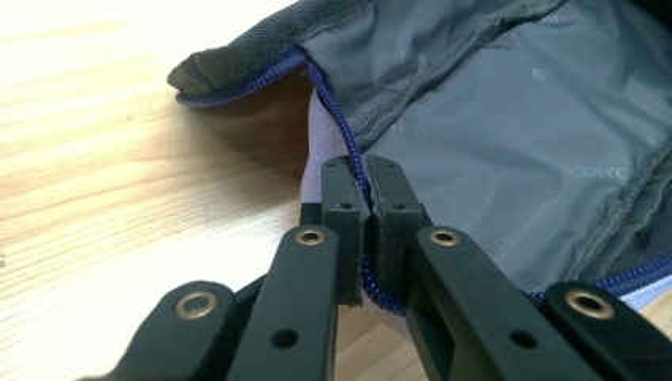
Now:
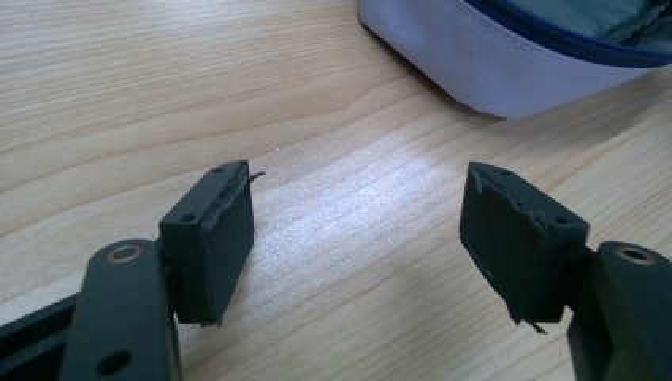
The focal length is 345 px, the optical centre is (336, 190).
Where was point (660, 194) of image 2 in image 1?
out of view
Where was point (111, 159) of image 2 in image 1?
out of view
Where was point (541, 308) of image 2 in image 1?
on the gripper
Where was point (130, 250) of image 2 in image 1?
on the gripper
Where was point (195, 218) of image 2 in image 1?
on the gripper
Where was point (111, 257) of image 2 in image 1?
on the gripper
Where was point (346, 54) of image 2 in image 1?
hidden
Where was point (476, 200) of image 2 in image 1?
on the gripper
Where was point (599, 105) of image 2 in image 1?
hidden
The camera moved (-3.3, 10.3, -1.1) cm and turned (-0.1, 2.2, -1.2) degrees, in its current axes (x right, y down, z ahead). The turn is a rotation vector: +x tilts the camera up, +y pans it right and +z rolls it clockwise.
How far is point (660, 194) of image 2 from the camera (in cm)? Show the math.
Same point in image 1: out of view, so can't triangulate
Depth by eye ≈ 15.7 cm
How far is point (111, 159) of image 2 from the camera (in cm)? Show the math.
Same point in image 1: out of view, so can't triangulate
Depth by eye ≈ 11.0 cm
